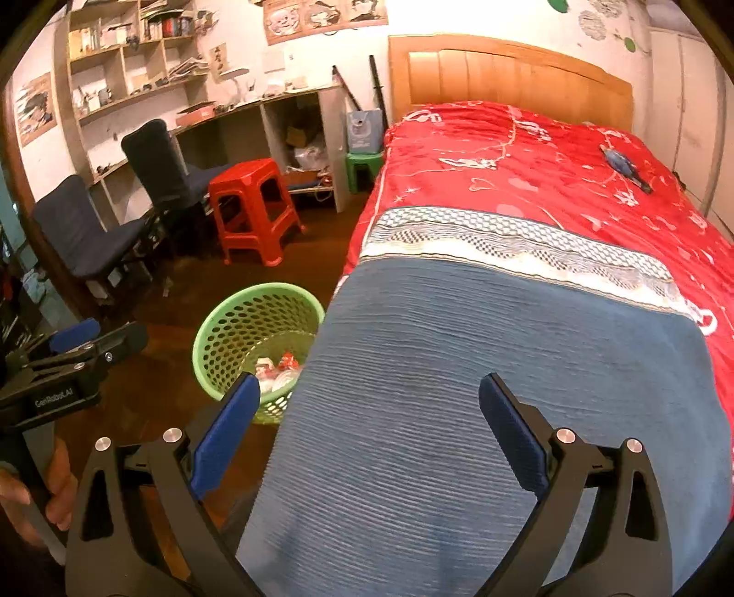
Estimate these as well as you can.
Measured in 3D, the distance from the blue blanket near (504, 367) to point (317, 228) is 1418 mm.
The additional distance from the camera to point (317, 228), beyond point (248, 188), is 447 mm.
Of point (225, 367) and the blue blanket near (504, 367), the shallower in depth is the blue blanket near (504, 367).
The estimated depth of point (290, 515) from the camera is 172 mm.
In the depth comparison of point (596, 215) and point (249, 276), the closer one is point (596, 215).
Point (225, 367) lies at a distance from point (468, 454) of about 515 mm.
